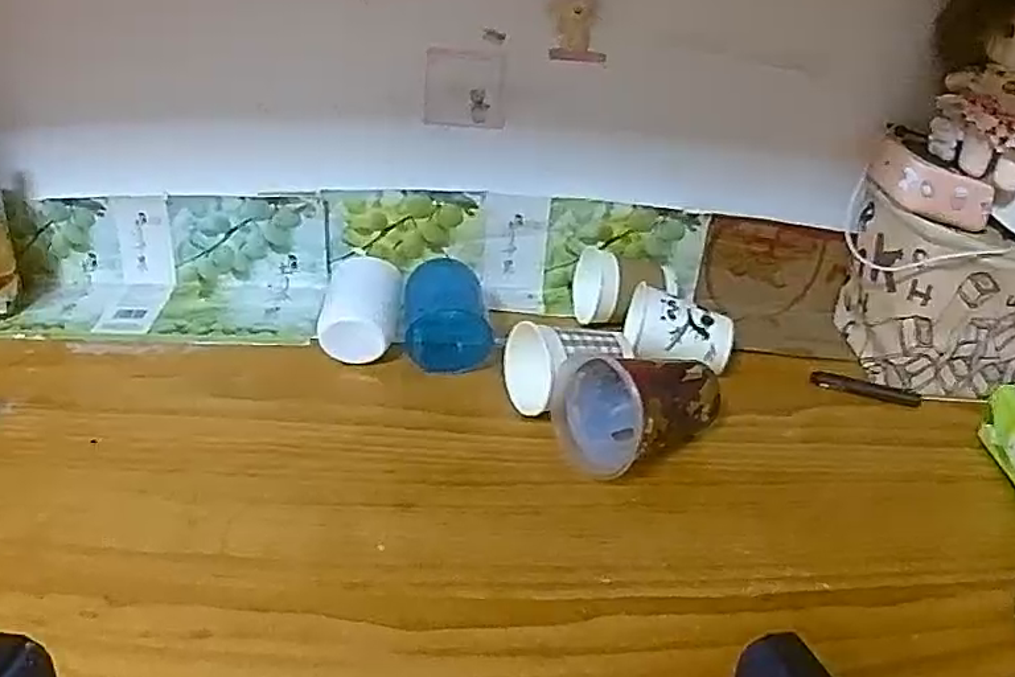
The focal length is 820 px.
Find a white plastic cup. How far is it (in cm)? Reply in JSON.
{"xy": [358, 320], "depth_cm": 65.3}
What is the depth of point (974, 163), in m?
0.557
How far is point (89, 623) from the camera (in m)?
0.454
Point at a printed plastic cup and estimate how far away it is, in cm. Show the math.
Position in the image: (623, 410)
Edge pixels: (631, 468), (640, 360)
Span in the image = sqrt((640 - 631)**2 + (468 - 360)**2) = 108 px
Real span ~ 7.3 cm
Depth = focal length * real span / span in the image = 820 * 7.3 / 108 = 55.4 cm
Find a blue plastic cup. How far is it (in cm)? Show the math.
Position in the image: (447, 332)
Edge pixels: (403, 315), (487, 315)
Span in the image = 487 - 403 = 84 px
Real span ~ 6.8 cm
Depth = focal length * real span / span in the image = 820 * 6.8 / 84 = 66.4 cm
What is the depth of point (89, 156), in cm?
72.4
